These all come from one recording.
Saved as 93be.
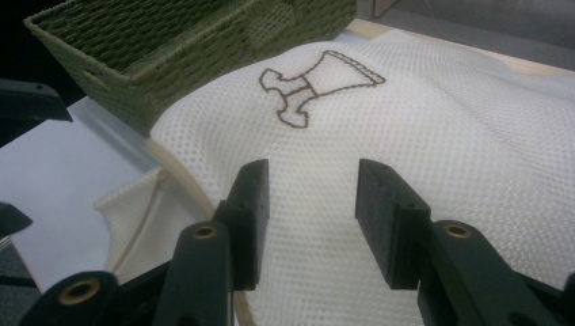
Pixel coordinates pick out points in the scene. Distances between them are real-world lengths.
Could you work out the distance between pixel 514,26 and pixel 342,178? ~1993 millimetres.
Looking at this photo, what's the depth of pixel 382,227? ~80 millimetres.
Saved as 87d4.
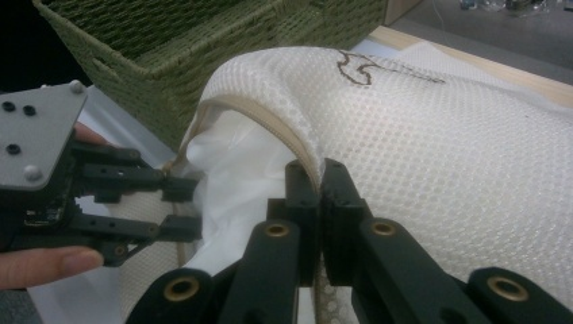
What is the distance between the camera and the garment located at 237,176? ~175 millimetres.
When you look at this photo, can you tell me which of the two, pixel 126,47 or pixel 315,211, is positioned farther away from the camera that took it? Pixel 126,47.
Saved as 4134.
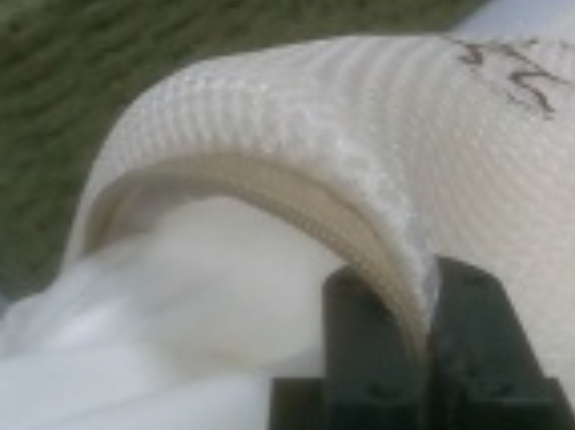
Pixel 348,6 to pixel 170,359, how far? ~262 millimetres.
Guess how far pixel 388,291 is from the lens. ~102 millimetres.
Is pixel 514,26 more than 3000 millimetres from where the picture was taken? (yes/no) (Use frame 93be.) No.
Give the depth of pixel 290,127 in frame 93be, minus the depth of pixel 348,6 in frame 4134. -199 millimetres.
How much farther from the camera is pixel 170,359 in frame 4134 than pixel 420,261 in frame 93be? 72 millimetres.
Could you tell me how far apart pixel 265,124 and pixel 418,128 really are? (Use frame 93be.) ~86 millimetres.
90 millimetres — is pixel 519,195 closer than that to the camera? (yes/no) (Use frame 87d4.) No.
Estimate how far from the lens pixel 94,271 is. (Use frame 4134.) ~163 millimetres.
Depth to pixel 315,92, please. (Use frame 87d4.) ~178 millimetres.
